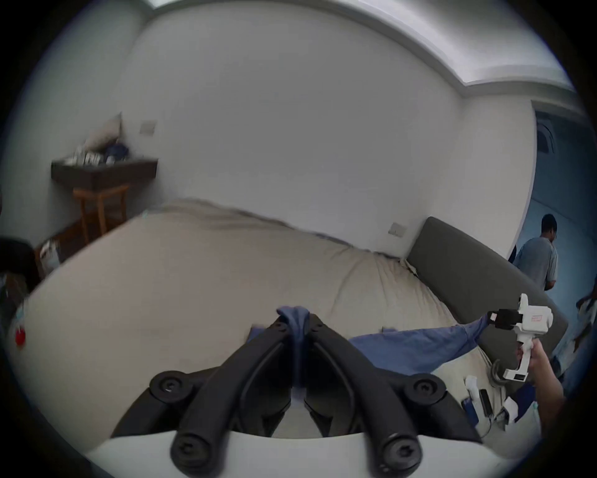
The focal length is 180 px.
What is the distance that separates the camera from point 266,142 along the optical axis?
1028 mm

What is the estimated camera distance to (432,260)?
3.754 feet

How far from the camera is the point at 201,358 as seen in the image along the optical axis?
0.961 ft

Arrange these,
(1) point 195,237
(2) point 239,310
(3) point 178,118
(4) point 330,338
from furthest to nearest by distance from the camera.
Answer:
(3) point 178,118 → (1) point 195,237 → (2) point 239,310 → (4) point 330,338

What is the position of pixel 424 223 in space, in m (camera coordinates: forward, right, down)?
(1.322, 1.126, -0.141)

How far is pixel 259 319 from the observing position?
1.527ft

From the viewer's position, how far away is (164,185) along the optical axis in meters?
1.06

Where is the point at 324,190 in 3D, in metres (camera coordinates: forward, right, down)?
(1.195, 0.179, -0.340)

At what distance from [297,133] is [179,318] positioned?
45.23 inches

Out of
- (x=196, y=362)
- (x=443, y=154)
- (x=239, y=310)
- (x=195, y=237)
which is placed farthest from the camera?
(x=443, y=154)

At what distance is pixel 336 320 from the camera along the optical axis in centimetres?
56.1

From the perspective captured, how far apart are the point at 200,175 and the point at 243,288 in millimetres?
950

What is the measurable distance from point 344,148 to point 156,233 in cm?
119.8

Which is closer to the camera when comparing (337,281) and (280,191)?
(337,281)

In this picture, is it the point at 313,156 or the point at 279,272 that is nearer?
the point at 279,272

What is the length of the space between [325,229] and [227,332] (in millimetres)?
1052

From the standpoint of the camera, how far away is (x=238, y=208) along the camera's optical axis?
1201 mm

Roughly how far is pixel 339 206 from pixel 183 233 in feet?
3.32

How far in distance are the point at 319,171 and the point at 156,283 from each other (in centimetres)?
109.5

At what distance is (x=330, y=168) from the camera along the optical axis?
113.0cm

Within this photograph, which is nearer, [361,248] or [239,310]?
[239,310]

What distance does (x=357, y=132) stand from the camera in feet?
3.38

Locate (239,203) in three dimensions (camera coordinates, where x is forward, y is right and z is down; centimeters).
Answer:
(118.6, -41.9, -25.4)
